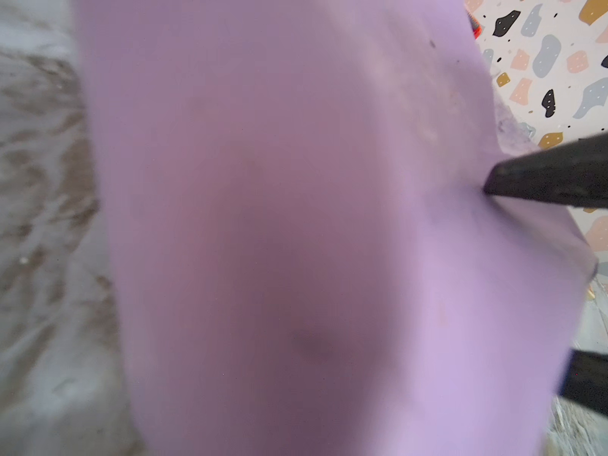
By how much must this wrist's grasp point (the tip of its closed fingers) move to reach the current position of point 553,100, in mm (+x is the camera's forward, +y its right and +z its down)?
(381, 461, -276)

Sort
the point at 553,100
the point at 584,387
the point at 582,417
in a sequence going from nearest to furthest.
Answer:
the point at 584,387, the point at 582,417, the point at 553,100

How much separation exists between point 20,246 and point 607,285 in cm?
73.5

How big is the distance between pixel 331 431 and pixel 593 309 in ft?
1.584

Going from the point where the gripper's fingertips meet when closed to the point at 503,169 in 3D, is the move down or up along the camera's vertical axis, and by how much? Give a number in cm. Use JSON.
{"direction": "up", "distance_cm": 6.9}

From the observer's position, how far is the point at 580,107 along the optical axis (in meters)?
0.447

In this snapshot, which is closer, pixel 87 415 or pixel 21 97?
pixel 87 415

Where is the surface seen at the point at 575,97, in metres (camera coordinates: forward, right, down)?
(0.450, 0.481, -0.215)

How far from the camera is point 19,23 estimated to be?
0.095m

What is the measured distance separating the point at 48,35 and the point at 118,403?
0.122 m

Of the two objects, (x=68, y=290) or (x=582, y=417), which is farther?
(x=582, y=417)

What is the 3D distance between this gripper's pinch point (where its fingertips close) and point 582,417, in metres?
0.285

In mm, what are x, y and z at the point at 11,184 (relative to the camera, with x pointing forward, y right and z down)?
(76, -85, -12)

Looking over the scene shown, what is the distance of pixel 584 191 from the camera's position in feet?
0.195

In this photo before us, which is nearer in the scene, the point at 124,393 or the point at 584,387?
the point at 584,387

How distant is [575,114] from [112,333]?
69.6 centimetres

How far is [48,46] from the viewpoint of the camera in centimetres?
9.7

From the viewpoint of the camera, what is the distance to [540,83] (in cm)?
48.1

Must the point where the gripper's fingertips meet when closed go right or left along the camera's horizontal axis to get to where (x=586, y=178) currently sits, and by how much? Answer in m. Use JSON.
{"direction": "right", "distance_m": 0.060}

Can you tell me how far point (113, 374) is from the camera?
7.1 centimetres

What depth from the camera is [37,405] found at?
6.2cm

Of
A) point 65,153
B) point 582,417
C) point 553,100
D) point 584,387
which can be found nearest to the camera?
point 584,387

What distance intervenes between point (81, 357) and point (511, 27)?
2.448 ft

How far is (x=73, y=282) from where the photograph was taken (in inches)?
2.94

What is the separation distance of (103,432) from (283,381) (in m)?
0.051

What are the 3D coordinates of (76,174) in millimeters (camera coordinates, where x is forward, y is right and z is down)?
(86, -74, -16)

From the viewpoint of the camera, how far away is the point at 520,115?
0.509 m
